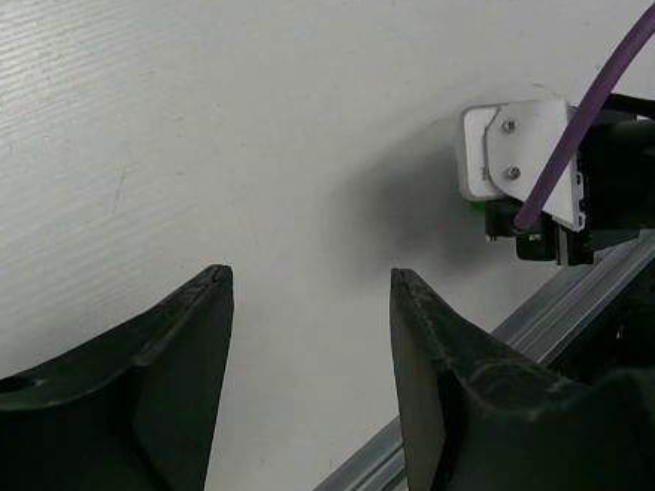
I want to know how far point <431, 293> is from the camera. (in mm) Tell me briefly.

Seen from the camera, point <431, 293> lies at a depth of 123 mm.

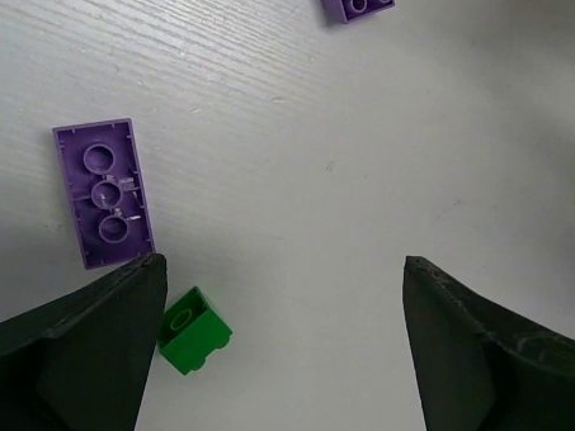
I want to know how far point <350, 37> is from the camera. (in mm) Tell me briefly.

Seen from the camera, point <350, 37> lies at a depth of 271 mm.

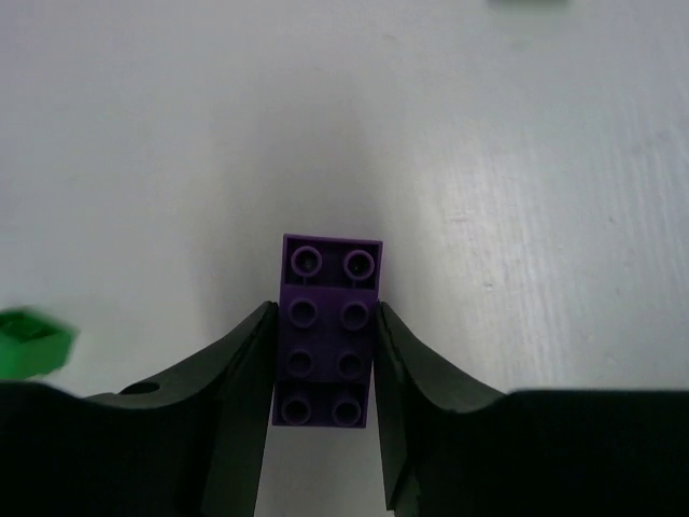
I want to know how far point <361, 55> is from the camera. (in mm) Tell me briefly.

Seen from the camera, point <361, 55> lies at a depth of 183 mm.

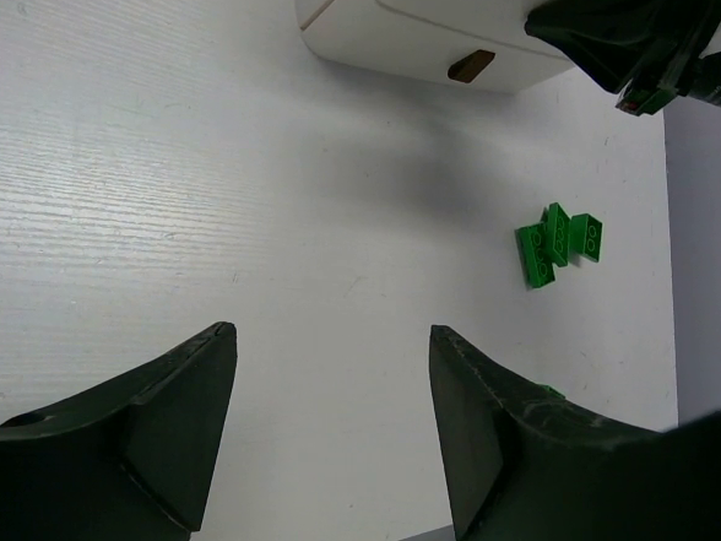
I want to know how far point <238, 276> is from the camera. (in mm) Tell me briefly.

Seen from the camera, point <238, 276> lies at a depth of 321 mm.

